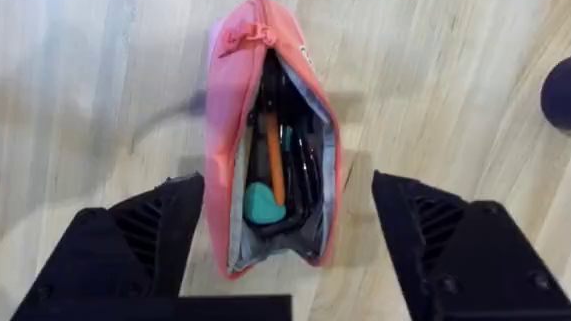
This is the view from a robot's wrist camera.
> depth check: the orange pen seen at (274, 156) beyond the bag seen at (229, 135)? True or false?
True
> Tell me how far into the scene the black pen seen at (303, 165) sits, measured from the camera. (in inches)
13.0 in
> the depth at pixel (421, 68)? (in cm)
35.2 cm
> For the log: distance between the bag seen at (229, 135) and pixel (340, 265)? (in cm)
20.6 cm
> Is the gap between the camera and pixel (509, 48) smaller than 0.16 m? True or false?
False
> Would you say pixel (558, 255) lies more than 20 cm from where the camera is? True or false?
True
